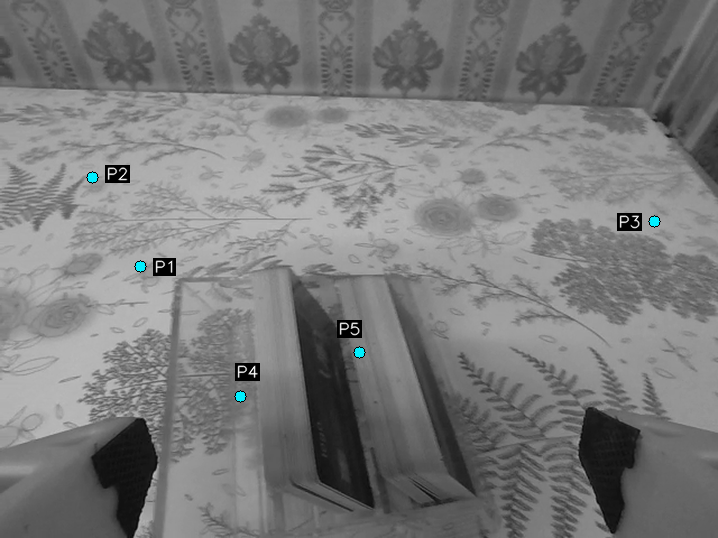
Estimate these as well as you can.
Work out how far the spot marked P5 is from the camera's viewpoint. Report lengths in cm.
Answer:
~16.8 centimeters
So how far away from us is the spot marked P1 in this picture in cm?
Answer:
~26.8 centimeters
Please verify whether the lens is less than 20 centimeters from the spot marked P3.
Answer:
no
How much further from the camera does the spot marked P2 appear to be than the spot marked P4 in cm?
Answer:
~11.2 centimeters
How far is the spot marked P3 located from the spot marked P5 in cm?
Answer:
~26.3 centimeters
